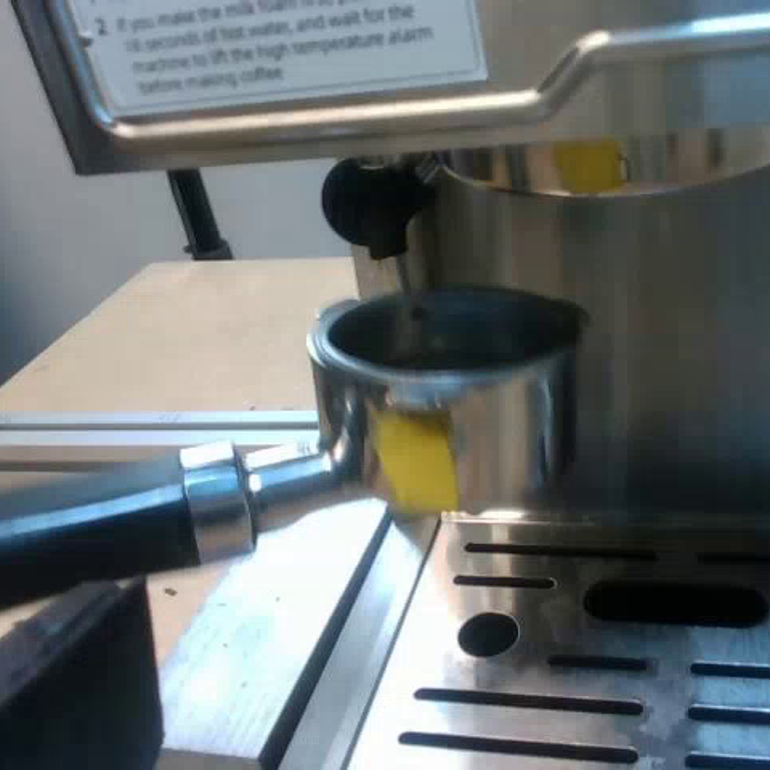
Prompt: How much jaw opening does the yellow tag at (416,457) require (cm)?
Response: About 1.7 cm across.

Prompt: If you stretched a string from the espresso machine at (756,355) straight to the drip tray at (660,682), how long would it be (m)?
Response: roughly 0.101 m

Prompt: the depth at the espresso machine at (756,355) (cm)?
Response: Depth: 29.9 cm.

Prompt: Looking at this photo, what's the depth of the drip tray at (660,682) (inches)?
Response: I'd estimate 10.9 in.

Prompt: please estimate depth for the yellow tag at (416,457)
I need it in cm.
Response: 20.6 cm or so.

